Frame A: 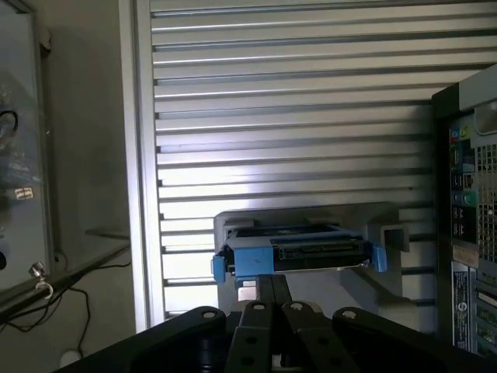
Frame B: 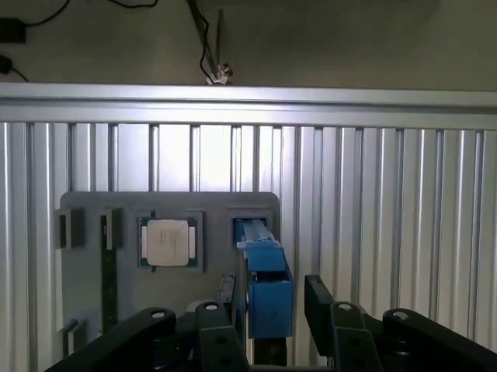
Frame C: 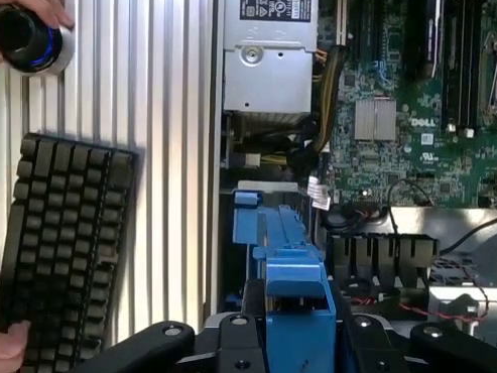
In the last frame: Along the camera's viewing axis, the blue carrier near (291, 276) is 12.3 centimeters out.
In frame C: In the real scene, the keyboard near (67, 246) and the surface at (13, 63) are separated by 19.9 centimeters, point to point.
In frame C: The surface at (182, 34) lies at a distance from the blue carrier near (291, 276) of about 39.3 centimeters.
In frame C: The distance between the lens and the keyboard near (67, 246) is 43.4 centimeters.
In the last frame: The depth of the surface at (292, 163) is 37.0 centimeters.
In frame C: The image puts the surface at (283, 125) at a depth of 35.5 centimeters.
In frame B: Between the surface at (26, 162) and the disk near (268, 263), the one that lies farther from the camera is the surface at (26, 162).
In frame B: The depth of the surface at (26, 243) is 29.2 centimeters.
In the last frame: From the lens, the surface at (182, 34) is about 44.8 centimeters away.
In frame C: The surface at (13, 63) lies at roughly 41.2 centimeters from the camera.
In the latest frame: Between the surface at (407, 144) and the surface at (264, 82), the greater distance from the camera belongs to the surface at (407, 144).
